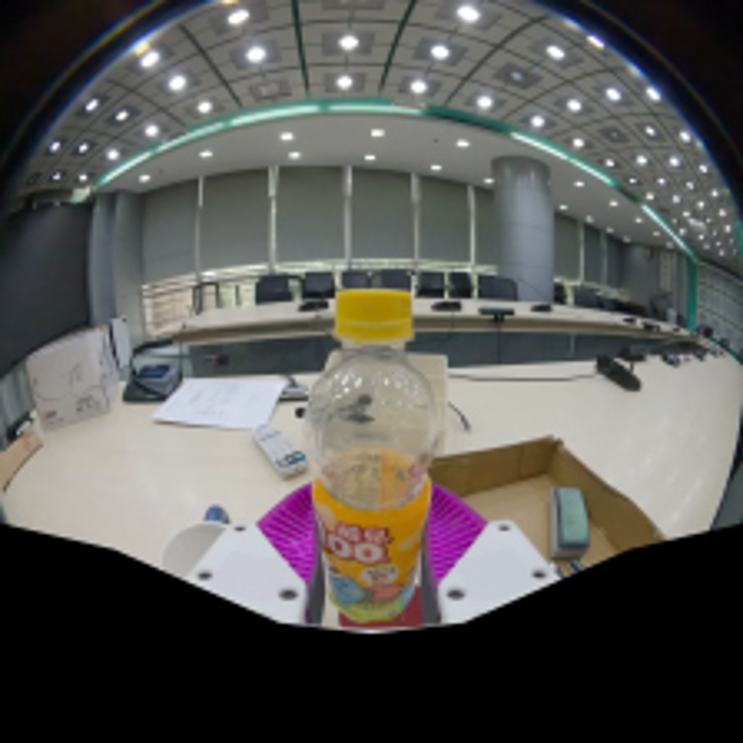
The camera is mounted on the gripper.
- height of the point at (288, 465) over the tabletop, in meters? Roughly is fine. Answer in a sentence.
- The point at (288, 465) is 0.02 meters above the tabletop.
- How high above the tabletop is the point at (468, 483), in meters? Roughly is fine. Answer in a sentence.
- Relative to the tabletop, the height of the point at (468, 483) is 0.02 meters.
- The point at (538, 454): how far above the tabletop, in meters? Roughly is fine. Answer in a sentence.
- The point at (538, 454) is 0.04 meters above the tabletop.
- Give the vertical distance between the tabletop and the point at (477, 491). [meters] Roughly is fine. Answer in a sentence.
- The point at (477, 491) is 0.00 meters above the tabletop.
